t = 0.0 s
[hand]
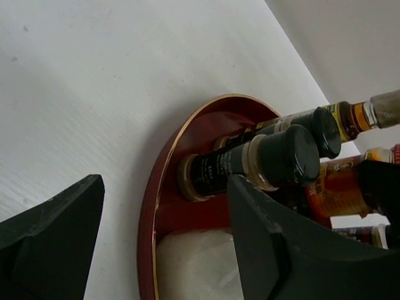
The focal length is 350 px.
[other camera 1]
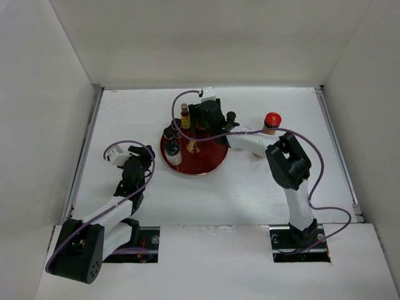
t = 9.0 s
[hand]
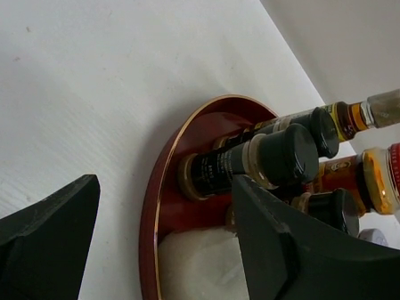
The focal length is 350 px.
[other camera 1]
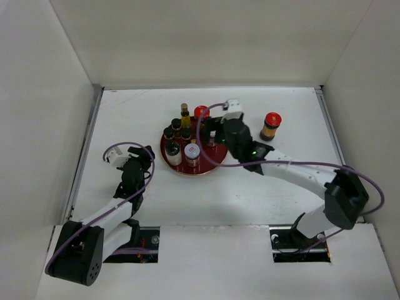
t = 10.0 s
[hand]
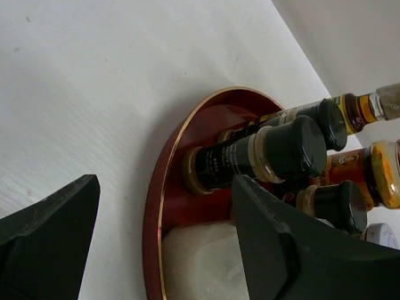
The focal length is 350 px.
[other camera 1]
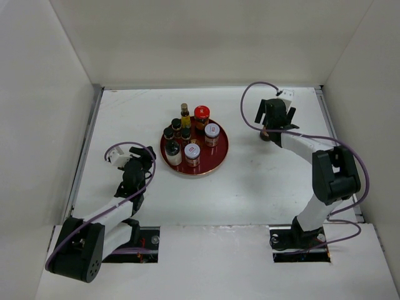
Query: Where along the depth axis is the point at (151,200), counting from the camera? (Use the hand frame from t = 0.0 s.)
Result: 24.3cm
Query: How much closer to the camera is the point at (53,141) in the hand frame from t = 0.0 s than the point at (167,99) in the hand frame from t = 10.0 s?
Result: 8.1cm
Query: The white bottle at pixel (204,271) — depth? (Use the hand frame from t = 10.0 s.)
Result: 22.0cm
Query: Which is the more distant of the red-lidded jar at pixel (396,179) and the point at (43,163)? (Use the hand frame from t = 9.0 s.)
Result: The red-lidded jar at pixel (396,179)
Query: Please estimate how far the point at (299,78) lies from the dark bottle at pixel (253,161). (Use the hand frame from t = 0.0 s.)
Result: 34.6cm
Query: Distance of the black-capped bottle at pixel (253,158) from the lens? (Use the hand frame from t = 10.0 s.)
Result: 23.9cm
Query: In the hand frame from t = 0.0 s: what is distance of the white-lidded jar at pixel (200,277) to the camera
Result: 22.3cm
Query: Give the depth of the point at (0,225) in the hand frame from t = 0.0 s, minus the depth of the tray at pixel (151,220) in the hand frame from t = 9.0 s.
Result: -15.2cm
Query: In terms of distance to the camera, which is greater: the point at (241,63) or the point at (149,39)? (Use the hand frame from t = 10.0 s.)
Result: The point at (241,63)
